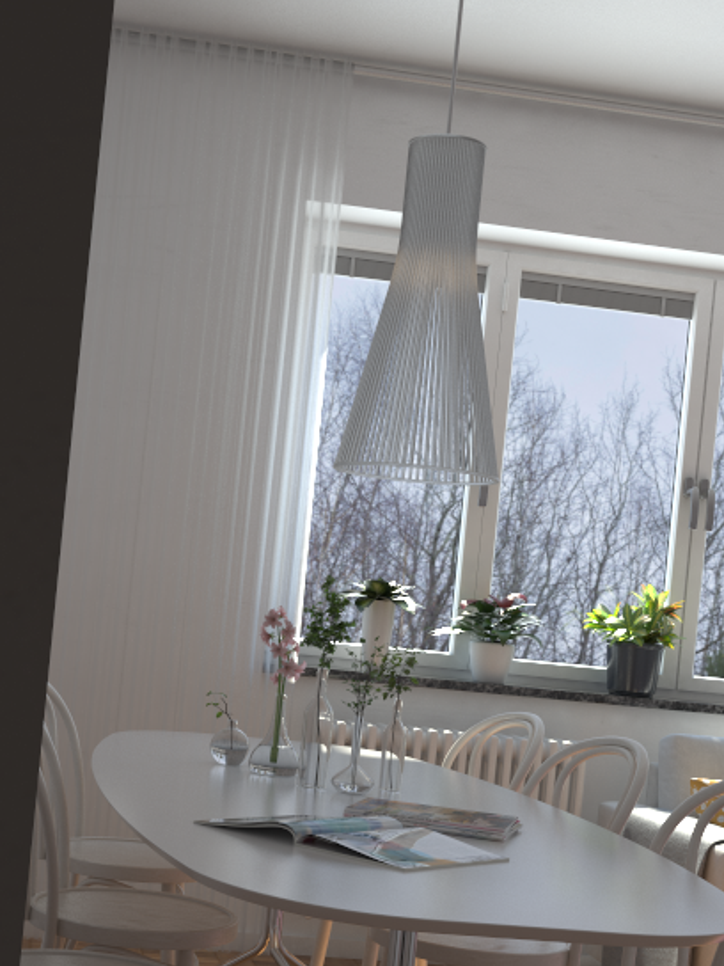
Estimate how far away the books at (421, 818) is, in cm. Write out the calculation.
Edge pixels: (345, 808), (519, 831)
Real span ~ 29.9 cm
Span in pixels = sqrt((519 - 345)**2 + (831 - 808)**2) = 176 px
Focal length ~ 1570 px
Depth = focal length * real span / span in pixels = 1570 * 29.9 / 176 = 266.7 cm
